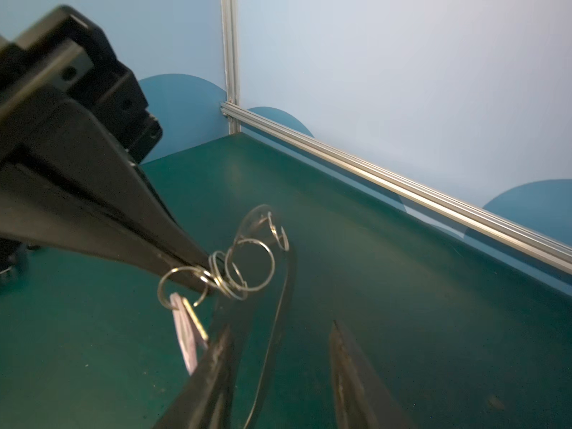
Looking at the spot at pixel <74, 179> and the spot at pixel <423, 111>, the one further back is the spot at pixel <423, 111>.
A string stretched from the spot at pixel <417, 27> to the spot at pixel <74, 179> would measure 578 mm.
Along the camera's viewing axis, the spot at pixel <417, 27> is 437 mm out.
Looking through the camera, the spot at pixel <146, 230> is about 89 mm away.
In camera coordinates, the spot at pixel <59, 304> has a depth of 357 mm.
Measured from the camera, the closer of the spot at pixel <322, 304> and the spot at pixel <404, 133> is the spot at pixel <322, 304>.
